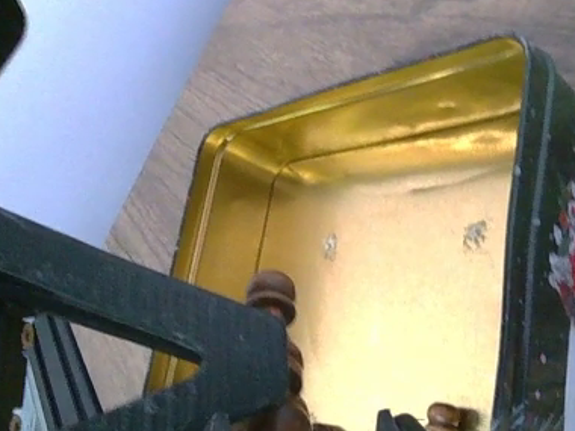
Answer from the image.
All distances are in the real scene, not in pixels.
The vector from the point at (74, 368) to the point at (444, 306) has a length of 32.2 centimetres.
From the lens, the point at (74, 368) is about 44.2 centimetres away.
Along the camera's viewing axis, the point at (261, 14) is 40.2 centimetres out.
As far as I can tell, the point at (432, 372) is 21.7 centimetres from the camera.
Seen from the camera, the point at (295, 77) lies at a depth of 34.7 centimetres.
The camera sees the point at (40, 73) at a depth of 46.6 centimetres.
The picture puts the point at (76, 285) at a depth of 9.6 centimetres.
